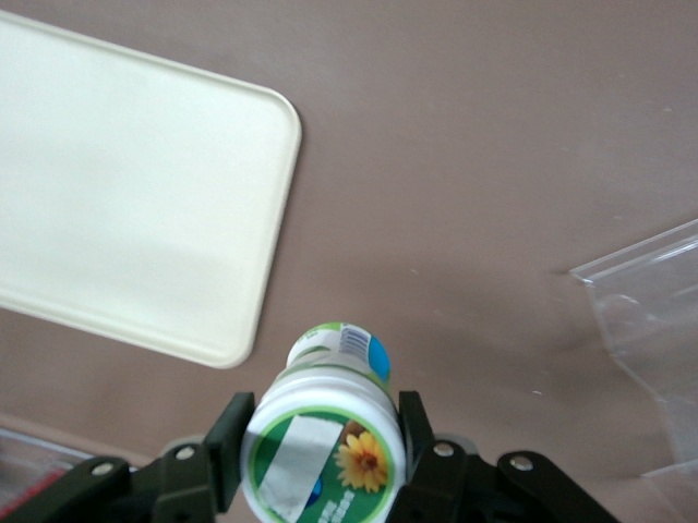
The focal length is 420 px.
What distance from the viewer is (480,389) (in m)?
0.419

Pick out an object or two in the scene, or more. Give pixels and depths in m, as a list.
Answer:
- green gum (325, 437): 0.129 m

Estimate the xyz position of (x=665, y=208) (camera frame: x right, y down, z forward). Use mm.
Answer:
(277, -48, 370)

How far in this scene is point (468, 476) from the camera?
0.320 feet

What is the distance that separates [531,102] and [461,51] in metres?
0.074

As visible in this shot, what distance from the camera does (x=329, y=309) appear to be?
0.409 m

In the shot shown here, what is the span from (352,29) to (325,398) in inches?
12.89

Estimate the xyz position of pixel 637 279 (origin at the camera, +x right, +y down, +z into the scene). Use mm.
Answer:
(262, 16, 385)

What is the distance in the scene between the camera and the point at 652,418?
0.415 meters

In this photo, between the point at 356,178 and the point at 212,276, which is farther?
the point at 212,276

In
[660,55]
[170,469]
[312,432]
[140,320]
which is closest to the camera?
[170,469]

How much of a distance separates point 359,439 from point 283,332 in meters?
0.298

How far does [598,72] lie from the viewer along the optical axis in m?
0.349

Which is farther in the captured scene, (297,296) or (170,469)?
(297,296)

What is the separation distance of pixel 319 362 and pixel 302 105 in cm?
28.0

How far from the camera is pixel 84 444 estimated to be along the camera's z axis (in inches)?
18.04

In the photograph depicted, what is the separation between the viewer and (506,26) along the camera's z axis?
34.6cm

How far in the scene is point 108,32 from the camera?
1.192 feet
